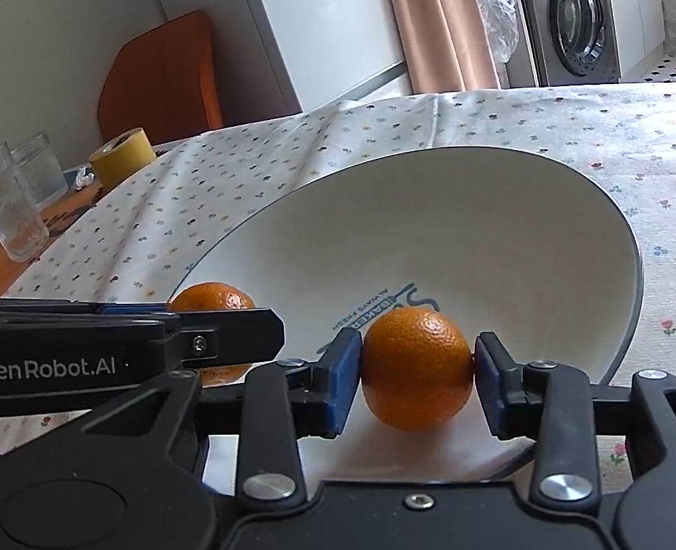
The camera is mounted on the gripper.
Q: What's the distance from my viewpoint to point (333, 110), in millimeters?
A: 507 mm
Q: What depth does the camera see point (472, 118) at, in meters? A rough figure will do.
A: 0.38 m
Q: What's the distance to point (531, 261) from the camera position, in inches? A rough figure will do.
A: 8 in
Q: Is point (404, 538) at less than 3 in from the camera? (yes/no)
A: yes
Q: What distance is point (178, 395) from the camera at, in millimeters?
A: 87 mm
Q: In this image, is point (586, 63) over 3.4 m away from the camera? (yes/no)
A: no
